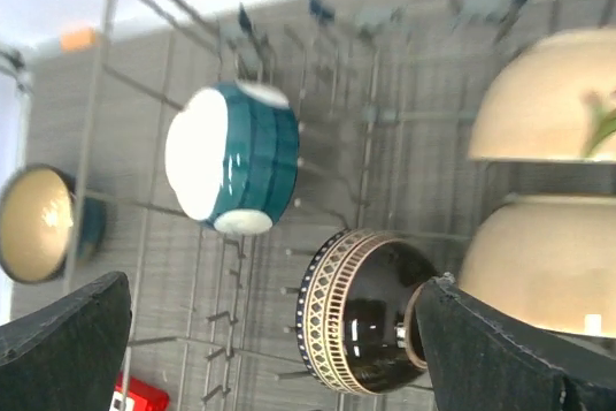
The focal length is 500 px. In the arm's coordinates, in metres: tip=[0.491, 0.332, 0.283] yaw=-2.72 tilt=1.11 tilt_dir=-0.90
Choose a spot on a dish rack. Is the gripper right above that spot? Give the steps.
Dish rack: pixel (384, 71)
Going straight down, the gripper lands at: (397, 302)
Offset right in the picture ≈ -0.028 m
Offset up in the picture ≈ 0.196 m
Picture right, in the arm's axes = (cos(yaw), sin(yaw)) = (cos(-2.72), sin(-2.72)) = (-0.912, -0.409)
Picture up, in the arm's axes = (-sin(yaw), cos(yaw)) = (0.409, -0.912)
Move = offset right × picture right + offset up × picture up = -0.028 × (-0.912, -0.409) + 0.196 × (0.409, -0.912) = (0.106, -0.167) m
New position = tip + move = (0.491, 0.332) + (0.106, -0.167) = (0.597, 0.165) m
Length of the move = √(0.106² + (-0.167)²) = 0.198 m
Lined up (within 0.02 m)? 0.198 ≥ 0.02, so no
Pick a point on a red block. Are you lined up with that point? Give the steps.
Red block: pixel (144, 405)
Going straight down, the gripper lands at: (397, 302)
Offset right in the picture ≈ -0.260 m
Offset up in the picture ≈ -0.088 m
Picture right, in the arm's axes = (cos(yaw), sin(yaw)) = (cos(-2.72), sin(-2.72)) = (-0.912, -0.409)
Picture up, in the arm's axes = (-sin(yaw), cos(yaw)) = (0.409, -0.912)
Move = offset right × picture right + offset up × picture up = -0.260 × (-0.912, -0.409) + (-0.088) × (0.409, -0.912) = (0.201, 0.187) m
New position = tip + move = (0.491, 0.332) + (0.201, 0.187) = (0.692, 0.519) m
Length of the move = √(0.201² + 0.187²) = 0.275 m
Lined up (within 0.02 m)? 0.275 ≥ 0.02, so no
